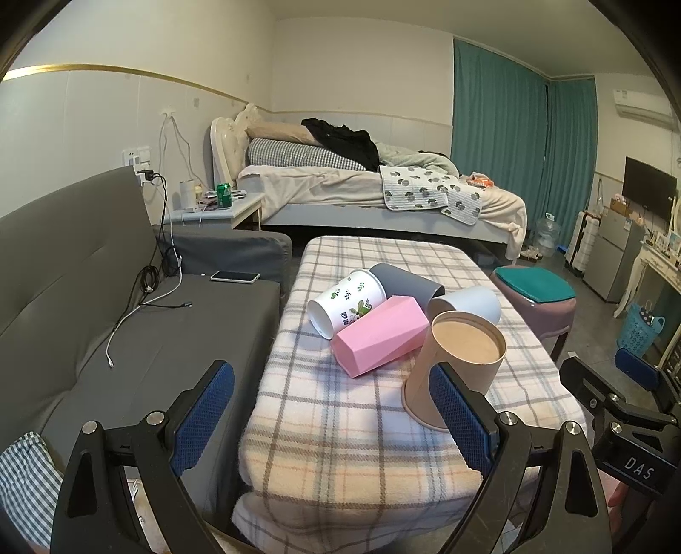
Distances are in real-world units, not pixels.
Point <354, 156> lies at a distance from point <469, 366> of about 167 centimeters.
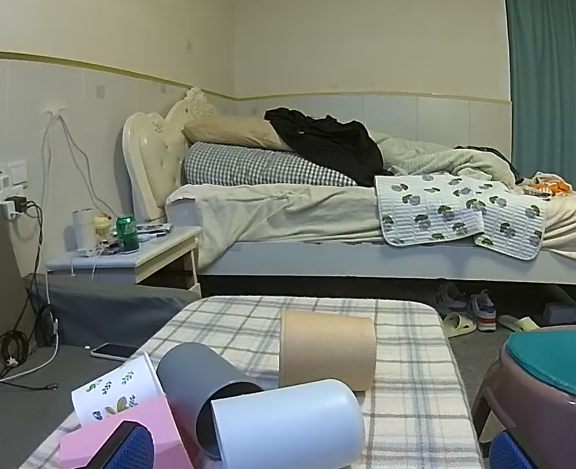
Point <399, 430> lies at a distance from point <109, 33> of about 182 centimeters.
